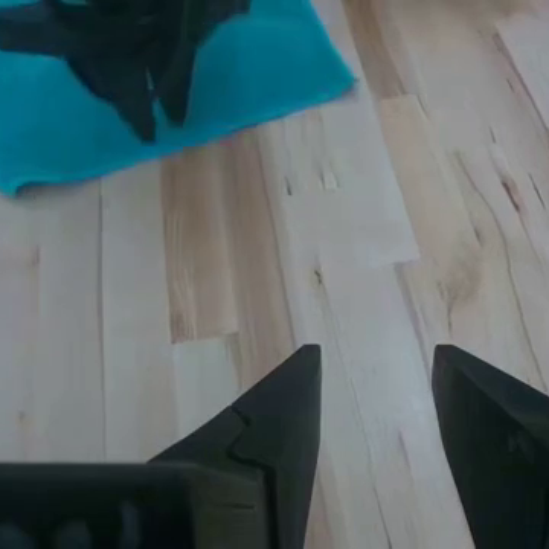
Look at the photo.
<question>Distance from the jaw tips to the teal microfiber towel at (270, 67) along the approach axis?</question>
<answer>0.358 m</answer>
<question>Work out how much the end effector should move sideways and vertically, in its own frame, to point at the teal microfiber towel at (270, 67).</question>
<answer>Left by 0.063 m / up by 0.075 m</answer>
